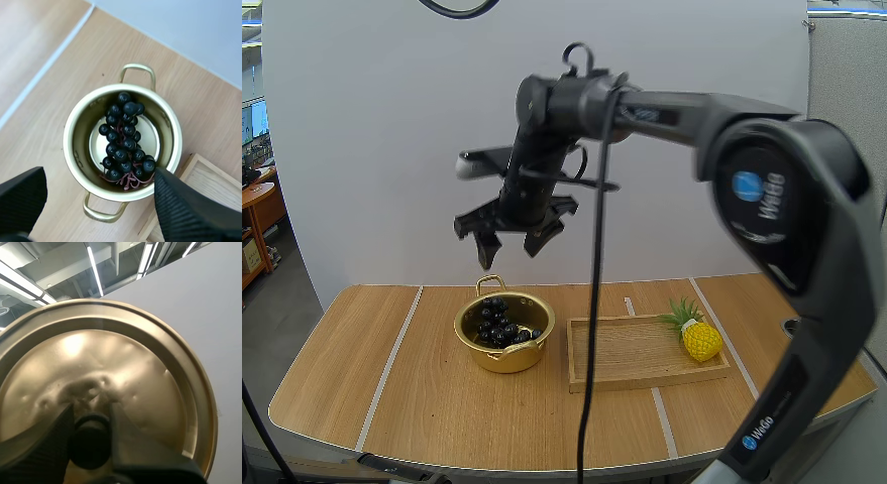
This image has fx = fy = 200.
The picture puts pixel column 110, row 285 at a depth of three hundred eighty-six centimetres.
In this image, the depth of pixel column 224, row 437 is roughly forty-two centimetres.
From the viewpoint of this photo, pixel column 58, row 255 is two hundred thirty-eight centimetres away.
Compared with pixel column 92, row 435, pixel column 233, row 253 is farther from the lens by thirty-nine centimetres.
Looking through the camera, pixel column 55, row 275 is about two hundred seventy-five centimetres away.
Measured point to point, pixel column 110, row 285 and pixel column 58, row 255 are one hundred fifty-nine centimetres apart.
